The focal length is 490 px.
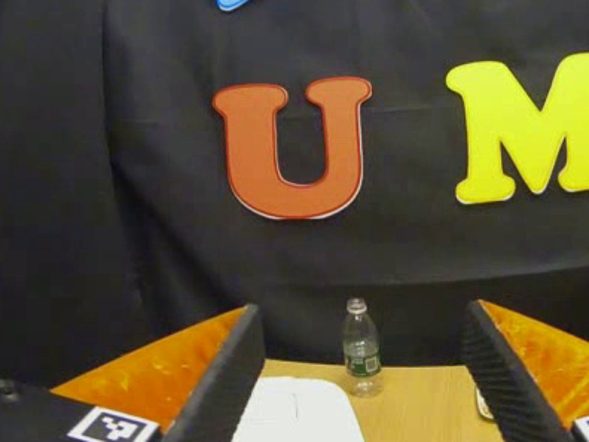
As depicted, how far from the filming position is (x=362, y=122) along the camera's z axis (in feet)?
2.74

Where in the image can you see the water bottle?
[360, 346]

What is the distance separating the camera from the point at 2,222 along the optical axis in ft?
2.44

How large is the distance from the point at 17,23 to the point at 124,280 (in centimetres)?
60.9

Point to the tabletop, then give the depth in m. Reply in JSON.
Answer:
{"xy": [414, 430], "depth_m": 0.617}

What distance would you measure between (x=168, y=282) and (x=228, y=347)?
2.973 feet

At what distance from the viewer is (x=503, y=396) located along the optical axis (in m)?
0.11

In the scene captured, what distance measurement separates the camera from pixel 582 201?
2.424ft

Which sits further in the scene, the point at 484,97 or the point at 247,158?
the point at 247,158

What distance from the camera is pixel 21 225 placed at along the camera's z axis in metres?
0.78

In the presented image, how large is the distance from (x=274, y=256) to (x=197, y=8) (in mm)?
585

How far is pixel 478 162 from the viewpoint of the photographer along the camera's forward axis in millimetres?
781

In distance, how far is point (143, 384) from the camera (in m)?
0.10

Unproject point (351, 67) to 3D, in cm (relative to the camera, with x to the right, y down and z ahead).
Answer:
(10.3, -31.9, 82.6)

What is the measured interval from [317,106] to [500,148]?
347mm

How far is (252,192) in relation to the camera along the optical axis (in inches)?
35.53

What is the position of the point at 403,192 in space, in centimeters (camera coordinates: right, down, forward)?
(19.3, -5.4, 82.7)

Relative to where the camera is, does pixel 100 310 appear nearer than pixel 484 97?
No
